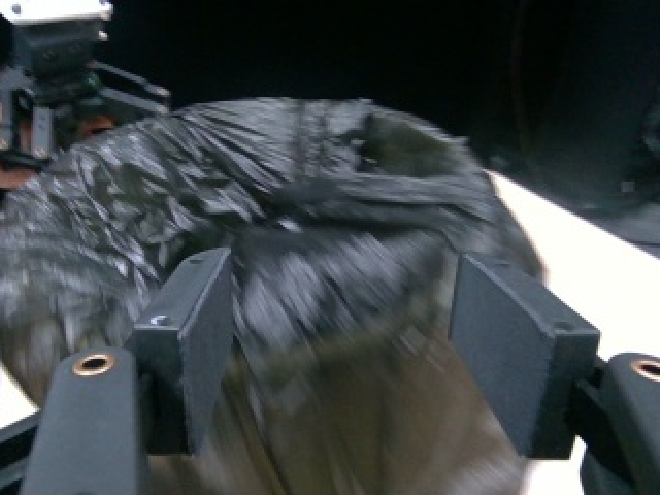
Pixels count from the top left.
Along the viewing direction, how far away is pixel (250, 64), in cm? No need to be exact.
Pixel (250, 64) sits about 123 centimeters away.
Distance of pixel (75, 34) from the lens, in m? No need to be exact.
Close to 0.30 meters.
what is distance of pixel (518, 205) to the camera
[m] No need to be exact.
I'd say 0.55 meters.
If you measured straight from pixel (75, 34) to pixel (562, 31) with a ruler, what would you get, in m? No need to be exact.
About 1.55 meters, straight-line.
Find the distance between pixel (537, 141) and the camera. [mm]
It's about 1667 millimeters away.
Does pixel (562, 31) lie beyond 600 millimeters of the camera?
Yep.
